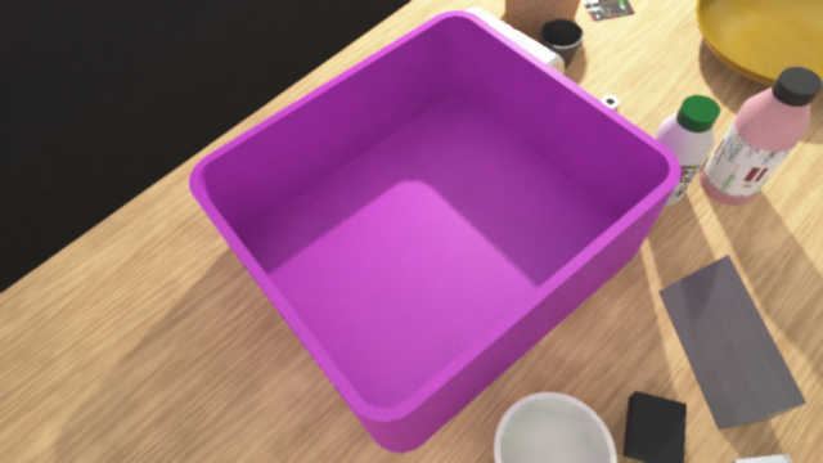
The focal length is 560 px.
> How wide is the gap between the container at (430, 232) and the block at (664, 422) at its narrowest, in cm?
8cm
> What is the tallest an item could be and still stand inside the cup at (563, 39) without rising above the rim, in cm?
4cm
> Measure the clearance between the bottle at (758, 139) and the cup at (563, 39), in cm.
18cm
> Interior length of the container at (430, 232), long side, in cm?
29cm
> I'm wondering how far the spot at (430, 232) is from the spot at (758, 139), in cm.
29cm
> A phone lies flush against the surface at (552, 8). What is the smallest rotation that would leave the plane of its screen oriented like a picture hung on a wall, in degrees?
4 deg
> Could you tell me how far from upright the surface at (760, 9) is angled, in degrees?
64 deg
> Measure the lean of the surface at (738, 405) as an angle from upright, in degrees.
37 deg
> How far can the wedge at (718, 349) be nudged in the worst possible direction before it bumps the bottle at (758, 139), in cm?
9cm
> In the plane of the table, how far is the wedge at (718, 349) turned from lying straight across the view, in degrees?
81 deg
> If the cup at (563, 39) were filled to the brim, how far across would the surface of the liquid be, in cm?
4cm
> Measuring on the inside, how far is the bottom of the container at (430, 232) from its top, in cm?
10cm
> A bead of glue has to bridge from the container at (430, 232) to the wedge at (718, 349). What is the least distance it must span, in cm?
4cm
